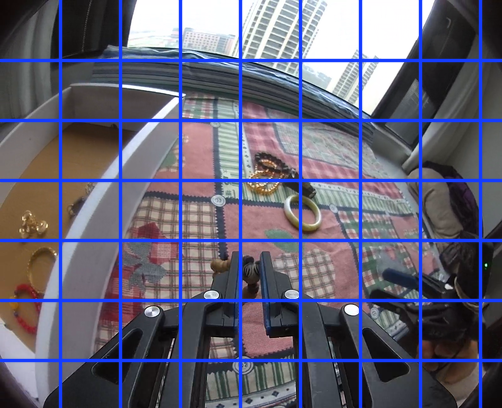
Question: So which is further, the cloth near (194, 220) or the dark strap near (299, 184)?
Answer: the dark strap

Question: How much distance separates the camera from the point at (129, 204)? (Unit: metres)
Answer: 0.214 meters

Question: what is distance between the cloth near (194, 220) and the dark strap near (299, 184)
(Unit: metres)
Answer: 0.208 meters

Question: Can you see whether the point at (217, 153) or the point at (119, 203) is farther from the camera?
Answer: the point at (217, 153)

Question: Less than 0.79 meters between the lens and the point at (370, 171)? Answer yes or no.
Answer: yes

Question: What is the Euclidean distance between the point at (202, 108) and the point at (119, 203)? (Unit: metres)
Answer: 0.395 meters

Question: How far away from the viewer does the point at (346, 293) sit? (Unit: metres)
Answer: 0.268 meters

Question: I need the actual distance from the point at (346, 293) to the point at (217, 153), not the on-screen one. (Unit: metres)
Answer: 0.353 meters

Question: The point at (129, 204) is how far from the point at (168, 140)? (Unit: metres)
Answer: 0.153 meters

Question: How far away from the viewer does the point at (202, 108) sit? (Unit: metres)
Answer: 0.471 meters

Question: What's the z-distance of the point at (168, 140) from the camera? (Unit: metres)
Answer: 0.311 meters

